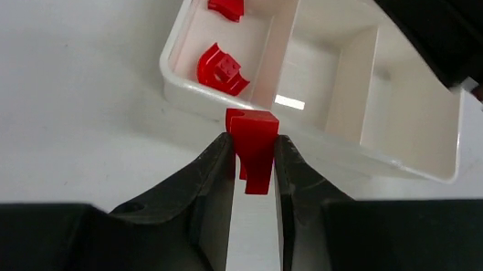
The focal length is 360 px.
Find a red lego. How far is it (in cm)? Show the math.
Location: (228, 5)
Endpoints: (208, 4), (243, 10)
Size in the image = √((243 - 208)² + (10 - 4)²) = 36 px
Actual size ≈ 3.2 cm
Depth = focal length × actual size / size in the image = 360 × 3.2 / 36 = 32.0 cm
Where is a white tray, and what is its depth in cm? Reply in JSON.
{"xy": [313, 43], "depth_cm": 38.1}
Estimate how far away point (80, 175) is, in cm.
27.4
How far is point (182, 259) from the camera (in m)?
0.06
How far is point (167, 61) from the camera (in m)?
0.22
